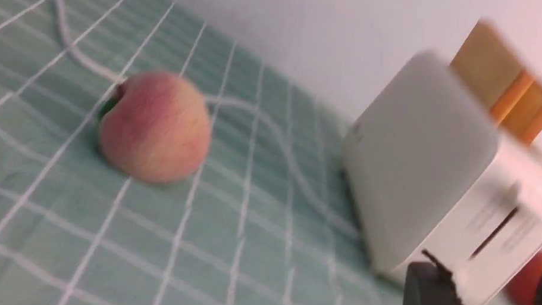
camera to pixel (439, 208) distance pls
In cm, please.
45.6 cm.
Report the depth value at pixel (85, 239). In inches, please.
12.6 in.
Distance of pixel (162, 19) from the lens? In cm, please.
67.6 cm.
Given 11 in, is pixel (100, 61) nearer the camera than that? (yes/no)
No.
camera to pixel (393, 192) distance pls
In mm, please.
513 mm.
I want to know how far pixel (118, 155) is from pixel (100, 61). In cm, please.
16.1 cm.
